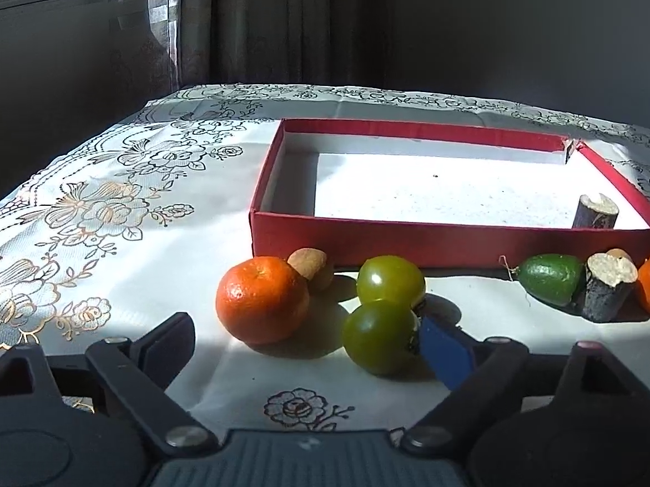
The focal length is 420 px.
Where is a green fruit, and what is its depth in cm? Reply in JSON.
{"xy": [376, 333], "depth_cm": 16.2}
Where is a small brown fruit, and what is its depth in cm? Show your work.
Position in the image: (312, 263)
Opposite edges: (299, 249), (328, 286)
Size in the image = sqrt((328 - 299)^2 + (286 - 249)^2) = 47 px
Physical size ≈ 2.5 cm
Distance from the camera = focal length * physical size / size in the image = 420 * 2.5 / 47 = 22.3 cm
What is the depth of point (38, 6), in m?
0.578
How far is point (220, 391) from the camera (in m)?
0.163
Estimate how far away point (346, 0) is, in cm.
110.1
